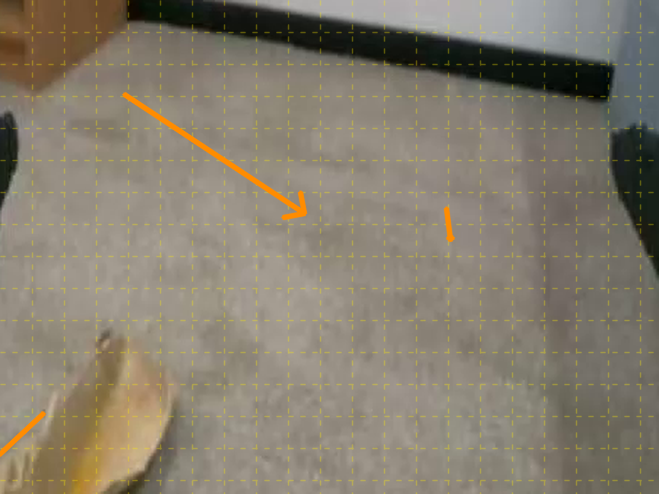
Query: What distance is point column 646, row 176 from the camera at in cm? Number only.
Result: 11.4
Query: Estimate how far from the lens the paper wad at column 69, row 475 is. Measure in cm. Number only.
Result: 46.9
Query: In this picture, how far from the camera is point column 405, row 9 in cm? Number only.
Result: 120.5
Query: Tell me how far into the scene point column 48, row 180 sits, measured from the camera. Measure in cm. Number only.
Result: 81.4
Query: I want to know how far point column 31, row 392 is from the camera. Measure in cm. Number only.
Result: 56.1
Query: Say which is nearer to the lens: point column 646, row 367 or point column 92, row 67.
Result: point column 646, row 367
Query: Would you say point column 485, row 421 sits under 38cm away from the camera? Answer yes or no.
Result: no
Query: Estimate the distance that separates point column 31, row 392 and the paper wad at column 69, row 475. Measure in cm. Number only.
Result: 11.6
